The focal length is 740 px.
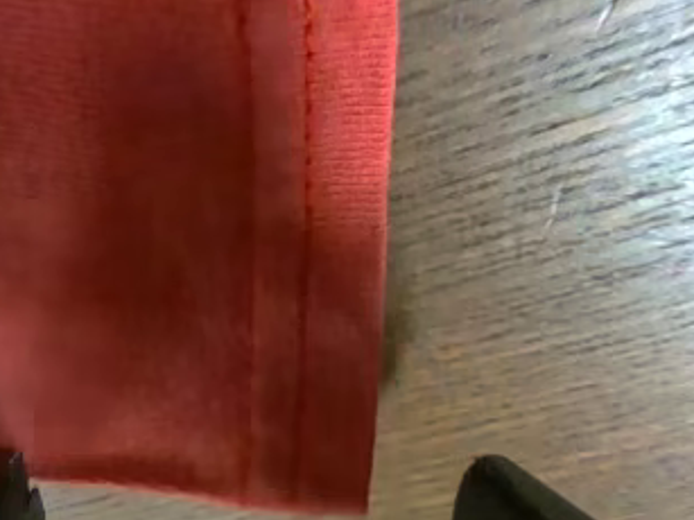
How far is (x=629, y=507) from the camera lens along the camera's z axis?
127mm

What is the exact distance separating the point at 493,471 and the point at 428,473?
0.027 m

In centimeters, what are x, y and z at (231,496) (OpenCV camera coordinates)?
(-1.9, 3.9, 11.6)

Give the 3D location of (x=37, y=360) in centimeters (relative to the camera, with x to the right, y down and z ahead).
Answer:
(-4.4, 1.4, 9.9)

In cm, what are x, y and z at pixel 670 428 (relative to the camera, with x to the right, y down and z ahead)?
(4.8, 2.6, 11.6)

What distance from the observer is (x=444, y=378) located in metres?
0.107

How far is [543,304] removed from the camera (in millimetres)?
101

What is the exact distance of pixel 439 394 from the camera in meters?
0.109

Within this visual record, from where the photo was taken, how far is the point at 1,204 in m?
0.086

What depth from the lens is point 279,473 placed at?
114 mm

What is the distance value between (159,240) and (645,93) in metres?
0.057

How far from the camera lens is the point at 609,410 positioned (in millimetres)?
113

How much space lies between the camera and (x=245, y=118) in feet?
0.268

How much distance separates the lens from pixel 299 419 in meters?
0.108

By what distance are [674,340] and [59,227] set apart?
0.273ft

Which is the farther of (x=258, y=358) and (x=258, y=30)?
(x=258, y=358)

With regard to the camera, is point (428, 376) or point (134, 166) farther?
point (428, 376)

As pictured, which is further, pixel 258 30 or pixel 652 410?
pixel 652 410

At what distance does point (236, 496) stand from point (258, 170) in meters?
0.058

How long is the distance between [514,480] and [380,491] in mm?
35
